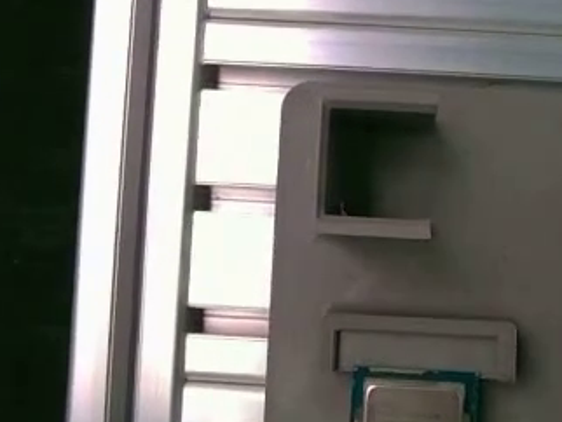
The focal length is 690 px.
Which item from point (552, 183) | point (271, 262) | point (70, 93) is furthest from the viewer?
point (70, 93)

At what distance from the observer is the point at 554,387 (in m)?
0.206

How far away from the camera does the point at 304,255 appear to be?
22.1 centimetres

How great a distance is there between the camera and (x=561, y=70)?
0.703ft

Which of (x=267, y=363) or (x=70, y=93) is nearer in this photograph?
(x=267, y=363)

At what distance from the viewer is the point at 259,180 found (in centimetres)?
23.1

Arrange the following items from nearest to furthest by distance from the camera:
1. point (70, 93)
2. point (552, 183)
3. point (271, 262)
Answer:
point (552, 183), point (271, 262), point (70, 93)

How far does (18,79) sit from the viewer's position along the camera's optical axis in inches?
46.35

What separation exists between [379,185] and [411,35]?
0.169 feet

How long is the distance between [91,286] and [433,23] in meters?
0.142

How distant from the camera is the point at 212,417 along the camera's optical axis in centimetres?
23.2

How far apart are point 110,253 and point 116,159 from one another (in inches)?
1.22

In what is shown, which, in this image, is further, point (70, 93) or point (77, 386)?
point (70, 93)

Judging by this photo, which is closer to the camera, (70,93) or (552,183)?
(552,183)

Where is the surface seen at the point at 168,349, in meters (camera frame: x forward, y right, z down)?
(0.235, -0.036, 0.045)

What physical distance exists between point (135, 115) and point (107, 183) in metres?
0.024

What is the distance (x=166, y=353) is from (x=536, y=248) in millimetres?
124

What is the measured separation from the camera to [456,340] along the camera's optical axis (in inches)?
7.98

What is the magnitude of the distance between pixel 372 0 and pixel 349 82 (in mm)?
28

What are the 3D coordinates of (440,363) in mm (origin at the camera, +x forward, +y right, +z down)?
(204, 48, 46)

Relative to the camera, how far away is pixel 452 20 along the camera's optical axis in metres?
0.222

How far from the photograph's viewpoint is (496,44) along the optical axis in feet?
0.716

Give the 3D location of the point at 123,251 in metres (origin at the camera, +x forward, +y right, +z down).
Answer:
(0.238, -0.051, 0.013)
